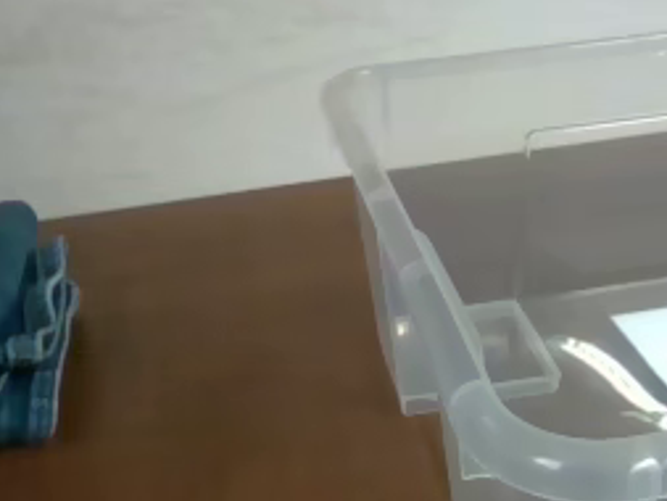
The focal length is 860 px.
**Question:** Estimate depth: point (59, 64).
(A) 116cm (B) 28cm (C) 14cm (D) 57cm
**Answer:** D

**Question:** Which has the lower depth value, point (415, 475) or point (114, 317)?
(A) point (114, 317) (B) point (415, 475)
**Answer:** B

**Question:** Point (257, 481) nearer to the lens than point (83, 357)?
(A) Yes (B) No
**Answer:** A

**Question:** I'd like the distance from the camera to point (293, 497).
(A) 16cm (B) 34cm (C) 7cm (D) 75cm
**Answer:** B

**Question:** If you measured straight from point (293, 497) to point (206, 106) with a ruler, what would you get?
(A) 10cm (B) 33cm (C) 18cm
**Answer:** B

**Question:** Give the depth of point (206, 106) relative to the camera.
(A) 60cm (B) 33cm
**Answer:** A

